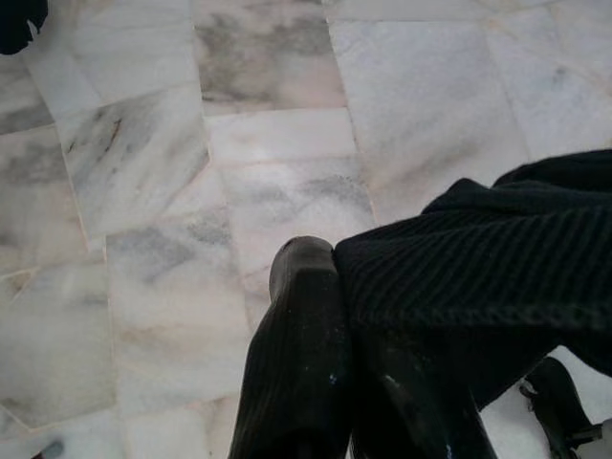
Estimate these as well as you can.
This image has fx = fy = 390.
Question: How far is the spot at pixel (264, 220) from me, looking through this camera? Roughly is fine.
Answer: 29 in or so.

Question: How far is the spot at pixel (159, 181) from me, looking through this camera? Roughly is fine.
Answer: 31 in or so.

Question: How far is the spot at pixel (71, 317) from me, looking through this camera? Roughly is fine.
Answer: 29 in or so.

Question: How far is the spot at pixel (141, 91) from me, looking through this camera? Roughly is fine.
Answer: 33 in or so.

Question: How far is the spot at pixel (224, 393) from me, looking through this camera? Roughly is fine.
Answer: 27 in or so.

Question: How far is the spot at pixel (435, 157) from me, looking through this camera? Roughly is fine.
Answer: 29 in or so.

